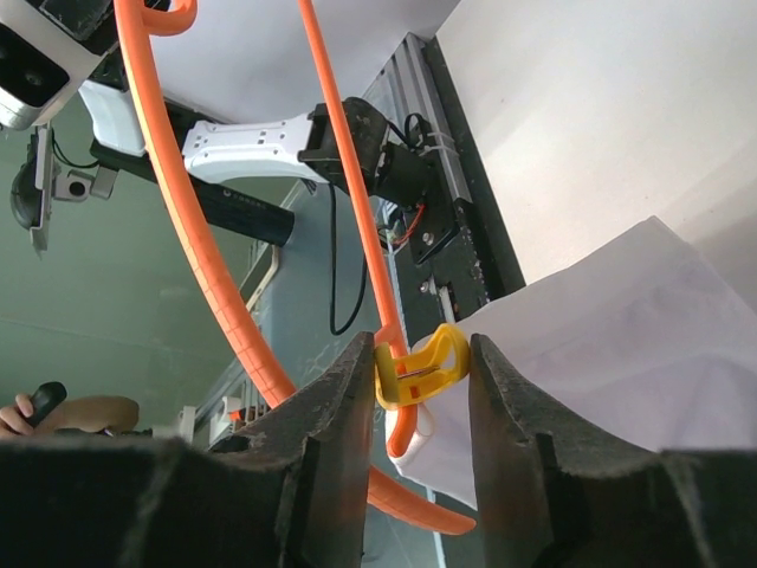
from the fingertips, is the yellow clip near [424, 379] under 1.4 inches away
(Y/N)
Y

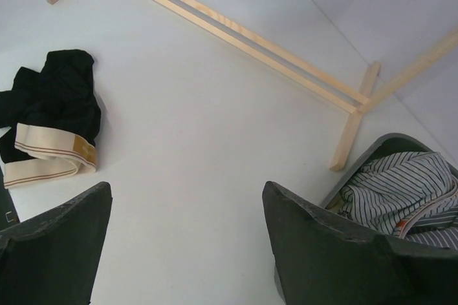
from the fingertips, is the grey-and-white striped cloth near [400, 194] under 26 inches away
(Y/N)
Y

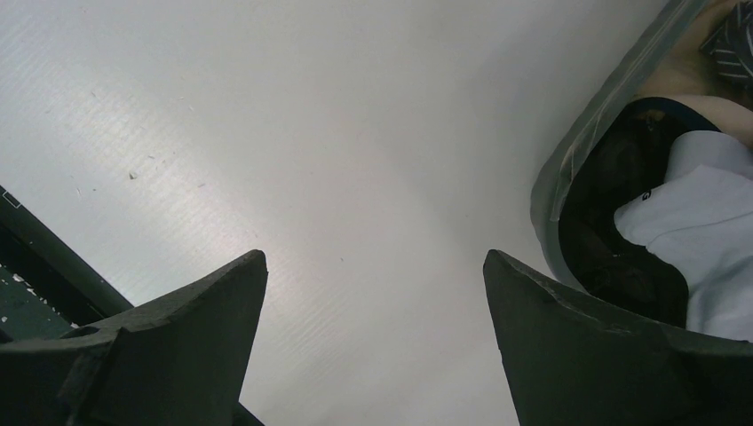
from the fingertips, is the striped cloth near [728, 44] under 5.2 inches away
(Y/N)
N

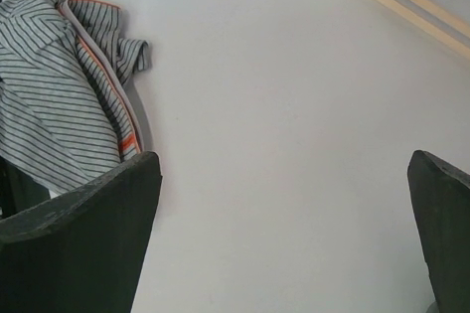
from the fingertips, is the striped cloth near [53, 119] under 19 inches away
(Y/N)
Y

